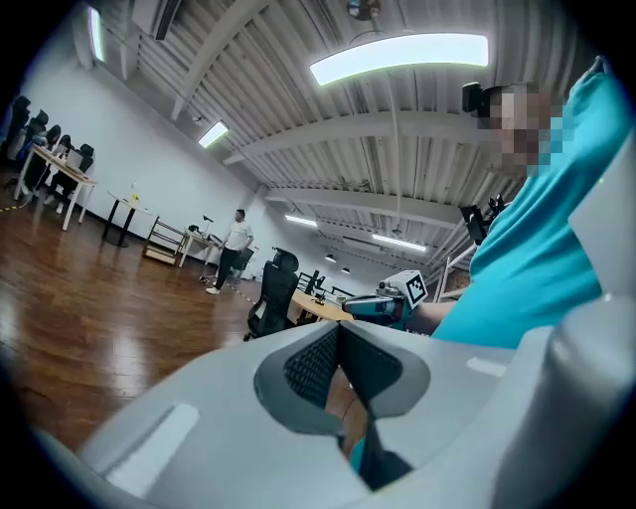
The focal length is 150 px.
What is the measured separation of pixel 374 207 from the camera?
3.294m

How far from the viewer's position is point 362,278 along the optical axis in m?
5.287

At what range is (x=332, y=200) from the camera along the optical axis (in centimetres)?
374.0

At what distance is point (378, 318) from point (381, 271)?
5374 mm

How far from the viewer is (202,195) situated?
11.289 feet

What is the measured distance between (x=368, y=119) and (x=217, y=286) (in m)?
4.111

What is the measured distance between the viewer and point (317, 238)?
231.19 inches

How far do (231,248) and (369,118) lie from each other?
3.341 meters

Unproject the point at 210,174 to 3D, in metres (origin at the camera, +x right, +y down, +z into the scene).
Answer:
(-3.207, -2.123, 3.471)

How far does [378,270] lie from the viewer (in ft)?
17.244

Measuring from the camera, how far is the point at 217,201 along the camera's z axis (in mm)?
3833

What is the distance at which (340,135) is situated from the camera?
2033mm

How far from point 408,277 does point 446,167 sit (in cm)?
296.3

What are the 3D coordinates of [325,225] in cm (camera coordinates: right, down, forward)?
(13.8, -81.3, 523.9)

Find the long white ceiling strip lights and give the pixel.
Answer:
(397, 55)
